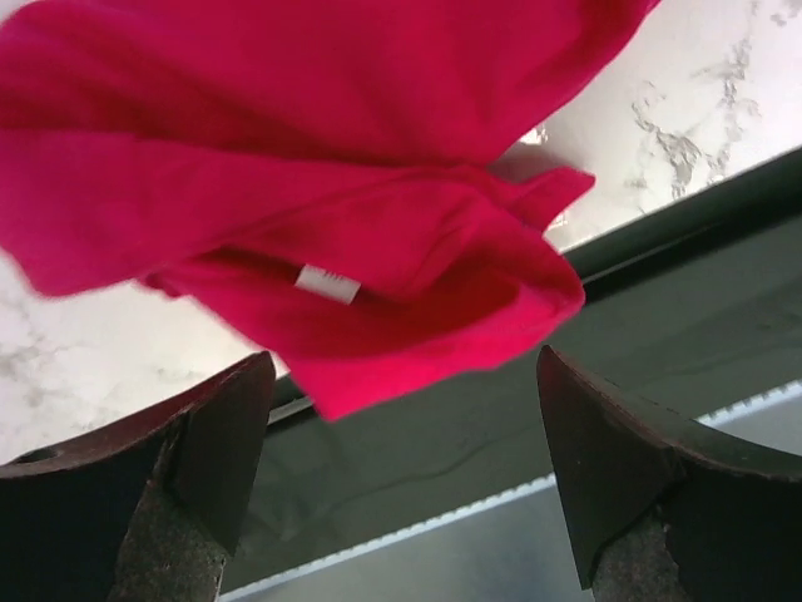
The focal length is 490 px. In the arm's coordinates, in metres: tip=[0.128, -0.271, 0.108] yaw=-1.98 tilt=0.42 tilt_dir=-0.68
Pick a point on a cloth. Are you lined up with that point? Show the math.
Cloth: pixel (246, 100)
Spot straight below the gripper: (387, 290)
Gap right in the image ≈ -0.045 m
Gap up in the image ≈ 0.071 m
Image right, in the arm's axes = (cos(yaw), sin(yaw)) = (cos(-1.98), sin(-1.98)) = (-0.398, -0.917)
Image up, in the arm's axes = (-sin(yaw), cos(yaw)) = (0.917, -0.398)
Move = gap right × image right + gap up × image up = -0.045 × (-0.398, -0.917) + 0.071 × (0.917, -0.398) = (0.083, 0.013) m
New position = tip + move = (0.128, -0.271) + (0.083, 0.013) = (0.211, -0.258) m
Length of the move = √(0.083² + 0.013²) = 0.084 m
Lined up (within 0.02 m)? 0.084 ≥ 0.02, so no
